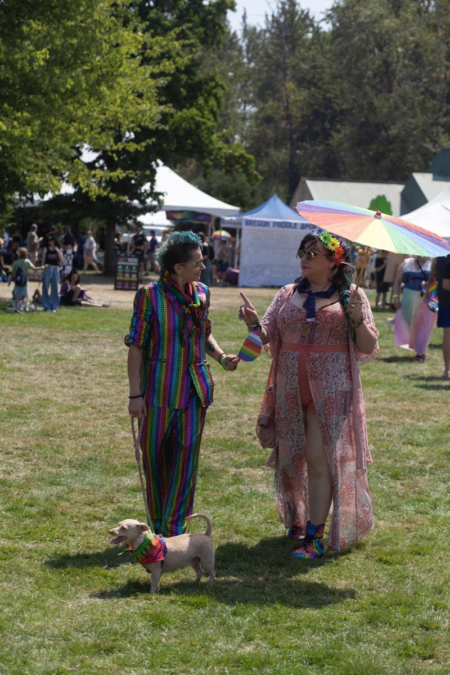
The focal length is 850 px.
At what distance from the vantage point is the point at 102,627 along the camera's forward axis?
12.3ft

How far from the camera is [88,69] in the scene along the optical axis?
59.3 ft

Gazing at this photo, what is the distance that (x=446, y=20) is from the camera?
54.6m

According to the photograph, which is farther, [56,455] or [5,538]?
[56,455]

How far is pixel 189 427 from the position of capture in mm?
4641

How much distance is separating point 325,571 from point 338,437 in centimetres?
74

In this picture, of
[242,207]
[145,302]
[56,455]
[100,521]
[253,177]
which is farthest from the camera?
[242,207]

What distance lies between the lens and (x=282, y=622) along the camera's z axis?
3.95 meters

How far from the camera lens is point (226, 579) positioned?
4562mm

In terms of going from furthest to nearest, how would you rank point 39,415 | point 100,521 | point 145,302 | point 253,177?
1. point 253,177
2. point 39,415
3. point 100,521
4. point 145,302

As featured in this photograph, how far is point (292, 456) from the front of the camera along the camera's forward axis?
198 inches

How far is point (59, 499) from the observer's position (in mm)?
5777

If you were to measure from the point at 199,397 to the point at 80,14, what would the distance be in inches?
570

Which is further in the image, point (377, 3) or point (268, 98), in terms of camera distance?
point (268, 98)

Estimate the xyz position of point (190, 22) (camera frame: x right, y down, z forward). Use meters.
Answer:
(-1.22, -11.32, 30.70)

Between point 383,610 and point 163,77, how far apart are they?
23.1 m

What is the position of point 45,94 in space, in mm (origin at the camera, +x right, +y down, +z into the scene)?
(-3619, -4914, 17250)

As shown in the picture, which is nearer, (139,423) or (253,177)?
(139,423)

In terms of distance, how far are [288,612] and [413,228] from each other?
2.15 metres

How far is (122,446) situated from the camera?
23.7 feet

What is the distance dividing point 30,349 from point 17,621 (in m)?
9.18

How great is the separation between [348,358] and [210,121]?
27.4 metres

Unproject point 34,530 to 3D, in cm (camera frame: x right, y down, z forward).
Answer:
(-115, 116, 514)
